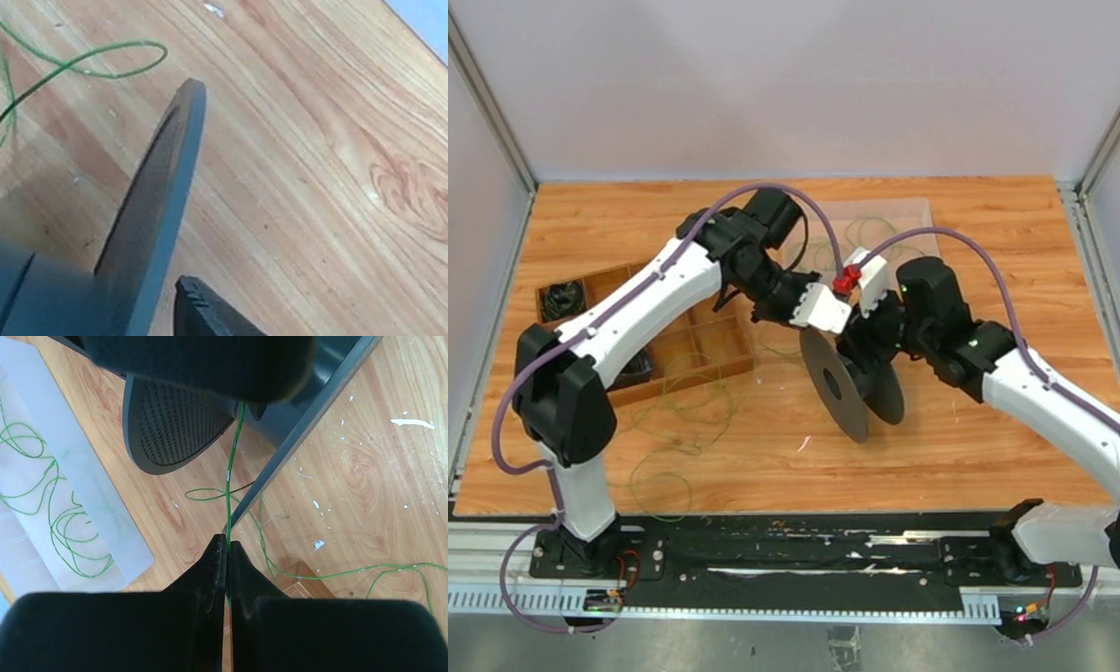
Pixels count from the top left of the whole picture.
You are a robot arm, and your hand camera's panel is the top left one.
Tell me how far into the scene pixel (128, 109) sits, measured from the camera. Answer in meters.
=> Roughly 0.312 m.
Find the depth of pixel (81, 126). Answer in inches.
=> Depth: 12.1 in.
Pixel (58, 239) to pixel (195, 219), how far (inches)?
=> I get 2.4 in.
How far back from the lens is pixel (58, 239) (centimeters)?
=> I'd say 29.7 cm.
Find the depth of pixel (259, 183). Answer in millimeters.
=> Looks like 321 mm.
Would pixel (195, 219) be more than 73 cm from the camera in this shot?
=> nope
